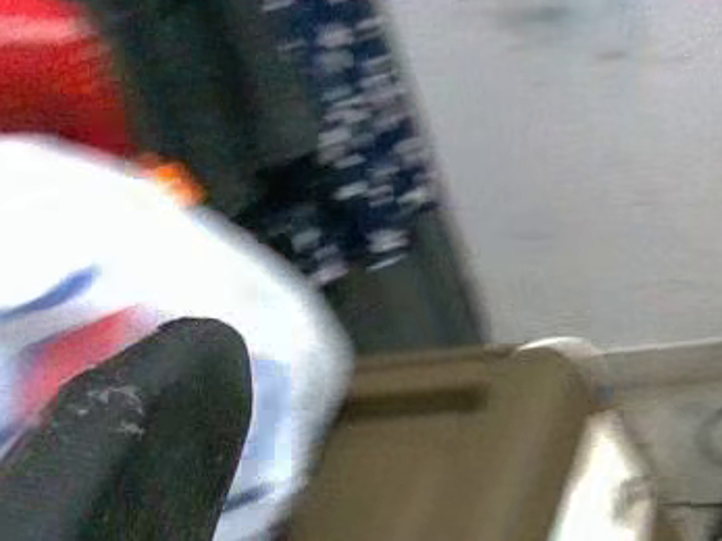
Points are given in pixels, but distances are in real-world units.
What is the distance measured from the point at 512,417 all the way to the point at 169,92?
2.193ft

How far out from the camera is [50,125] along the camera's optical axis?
0.447 metres

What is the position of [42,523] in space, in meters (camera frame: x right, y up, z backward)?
(-0.022, -0.018, -0.062)

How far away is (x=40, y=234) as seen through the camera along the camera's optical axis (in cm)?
31.5

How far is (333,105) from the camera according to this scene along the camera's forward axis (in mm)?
1101

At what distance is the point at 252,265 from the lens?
41.4cm

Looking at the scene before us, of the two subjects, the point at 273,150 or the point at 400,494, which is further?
the point at 273,150

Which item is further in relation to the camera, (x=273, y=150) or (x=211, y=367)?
(x=273, y=150)

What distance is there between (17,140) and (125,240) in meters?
0.108

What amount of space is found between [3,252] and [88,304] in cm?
3.2

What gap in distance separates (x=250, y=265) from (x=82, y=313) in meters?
0.133

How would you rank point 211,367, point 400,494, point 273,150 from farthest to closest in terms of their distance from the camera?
point 273,150, point 400,494, point 211,367

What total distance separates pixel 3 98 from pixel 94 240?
0.124 m

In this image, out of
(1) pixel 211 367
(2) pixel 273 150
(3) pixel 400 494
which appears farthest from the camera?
(2) pixel 273 150

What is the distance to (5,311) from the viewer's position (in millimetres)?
265

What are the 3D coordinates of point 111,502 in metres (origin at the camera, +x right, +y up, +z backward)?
(-0.019, -0.018, -0.066)

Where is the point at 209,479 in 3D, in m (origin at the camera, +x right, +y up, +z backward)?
(-0.016, -0.022, -0.092)

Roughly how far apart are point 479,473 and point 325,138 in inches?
27.99

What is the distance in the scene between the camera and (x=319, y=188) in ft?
3.333

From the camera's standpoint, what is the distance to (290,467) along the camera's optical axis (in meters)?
0.345

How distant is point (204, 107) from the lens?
94.1cm

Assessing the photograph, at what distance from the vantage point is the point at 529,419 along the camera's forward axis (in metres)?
0.347
